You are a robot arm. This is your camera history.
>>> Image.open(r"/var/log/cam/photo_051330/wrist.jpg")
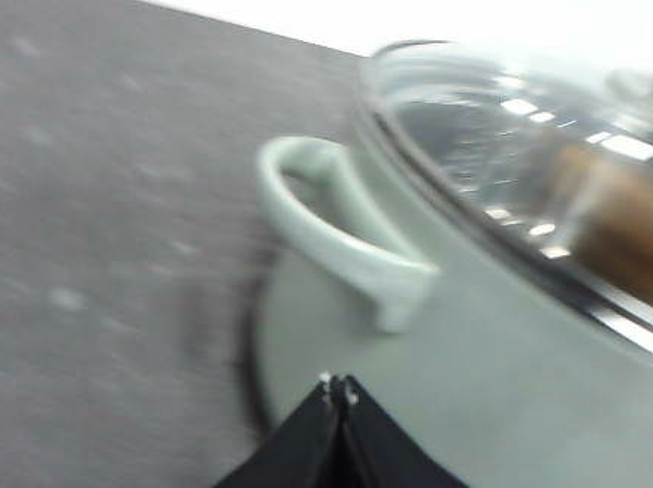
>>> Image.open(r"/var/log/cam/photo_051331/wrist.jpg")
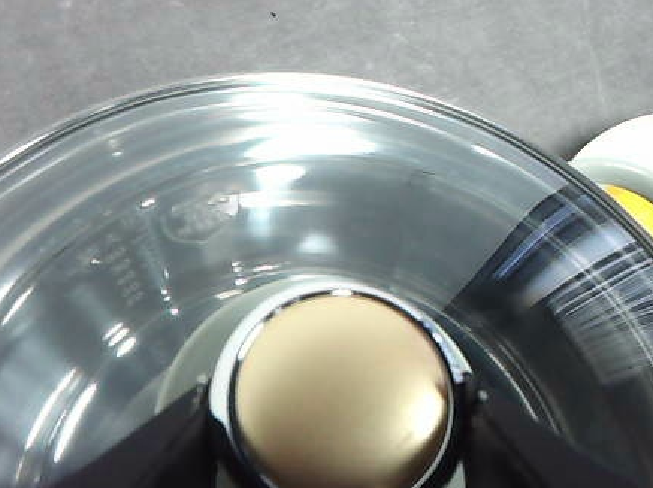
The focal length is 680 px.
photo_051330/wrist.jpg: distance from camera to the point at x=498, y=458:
19 cm.
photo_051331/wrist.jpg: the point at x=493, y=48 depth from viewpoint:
41 cm.
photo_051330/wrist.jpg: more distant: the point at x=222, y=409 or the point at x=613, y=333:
The point at x=222, y=409.
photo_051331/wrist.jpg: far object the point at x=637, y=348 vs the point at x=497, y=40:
The point at x=497, y=40.
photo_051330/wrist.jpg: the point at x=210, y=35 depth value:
66 cm.
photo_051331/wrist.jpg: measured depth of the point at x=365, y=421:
12 cm.
